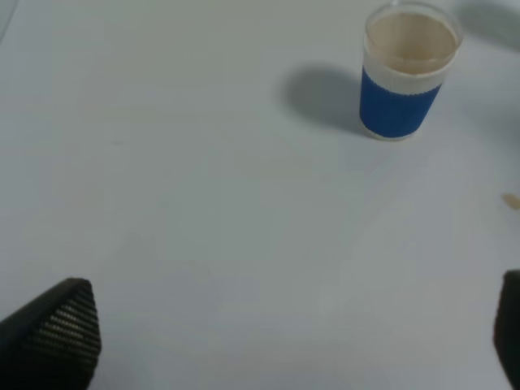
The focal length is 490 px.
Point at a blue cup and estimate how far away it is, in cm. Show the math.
Location: (404, 73)
Edges: (362, 67), (447, 73)
Apparent span = sqrt((447 - 362)**2 + (73 - 67)**2) = 85 px
True span ~ 6.2 cm
Depth = focal length * true span / apparent span = 490 * 6.2 / 85 = 35.7 cm
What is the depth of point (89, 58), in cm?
50.3
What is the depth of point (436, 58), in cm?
34.9
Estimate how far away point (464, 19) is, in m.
0.52
